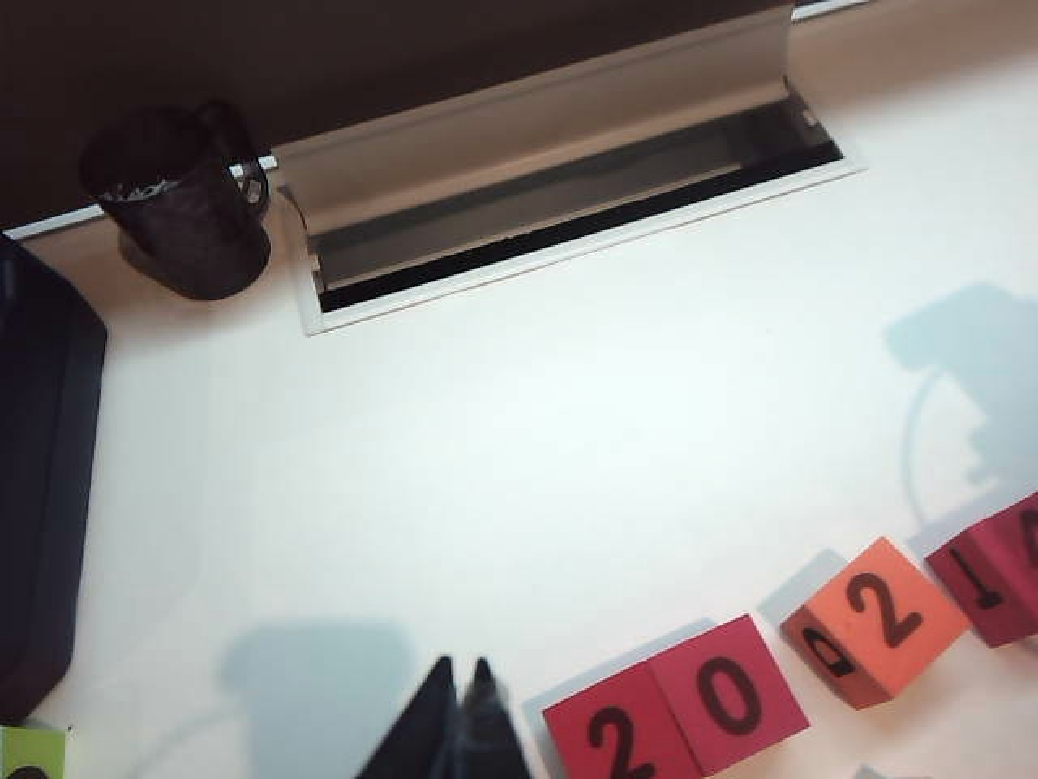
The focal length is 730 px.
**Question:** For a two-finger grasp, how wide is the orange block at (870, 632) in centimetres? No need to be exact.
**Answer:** Around 7 cm

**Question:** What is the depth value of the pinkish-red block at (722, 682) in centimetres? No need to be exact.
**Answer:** Around 32 cm

